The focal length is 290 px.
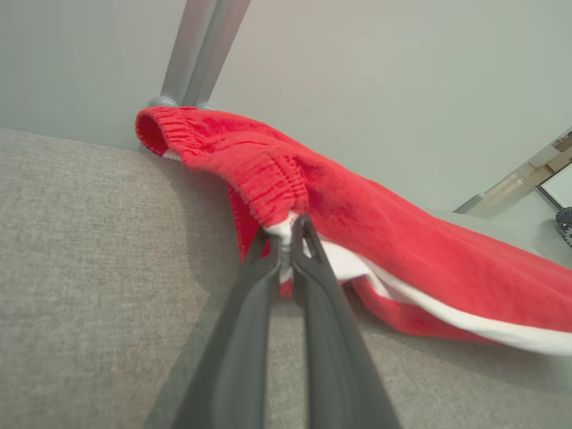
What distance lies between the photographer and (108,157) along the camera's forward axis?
13.6 centimetres

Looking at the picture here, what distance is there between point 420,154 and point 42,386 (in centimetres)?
75.0

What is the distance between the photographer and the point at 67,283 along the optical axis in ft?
0.288

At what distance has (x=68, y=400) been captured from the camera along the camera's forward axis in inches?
2.76

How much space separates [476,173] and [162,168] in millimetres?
905

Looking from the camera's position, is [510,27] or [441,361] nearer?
[441,361]

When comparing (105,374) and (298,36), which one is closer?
(105,374)

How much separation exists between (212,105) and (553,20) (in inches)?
23.86

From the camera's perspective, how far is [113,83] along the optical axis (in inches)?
14.77

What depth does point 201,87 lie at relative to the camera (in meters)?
0.424

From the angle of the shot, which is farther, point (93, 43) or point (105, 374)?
point (93, 43)

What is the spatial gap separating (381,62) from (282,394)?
0.508m

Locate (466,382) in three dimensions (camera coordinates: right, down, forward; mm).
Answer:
(93, 87, 152)

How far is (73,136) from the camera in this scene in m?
0.417

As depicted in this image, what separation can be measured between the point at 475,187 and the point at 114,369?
101.8cm

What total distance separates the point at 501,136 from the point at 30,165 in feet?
2.932

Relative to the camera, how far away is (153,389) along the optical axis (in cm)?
8.2

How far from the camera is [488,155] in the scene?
765 mm

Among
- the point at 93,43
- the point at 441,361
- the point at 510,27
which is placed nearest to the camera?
the point at 441,361

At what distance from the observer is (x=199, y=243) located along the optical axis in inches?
4.96

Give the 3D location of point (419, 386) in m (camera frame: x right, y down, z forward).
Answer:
(0.061, 0.079, 0.135)

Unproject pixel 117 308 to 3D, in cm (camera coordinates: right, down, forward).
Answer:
(-5.4, 3.0, 9.1)

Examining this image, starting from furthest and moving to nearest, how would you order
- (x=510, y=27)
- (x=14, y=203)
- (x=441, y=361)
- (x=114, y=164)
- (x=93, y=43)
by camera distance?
(x=510, y=27)
(x=93, y=43)
(x=441, y=361)
(x=114, y=164)
(x=14, y=203)
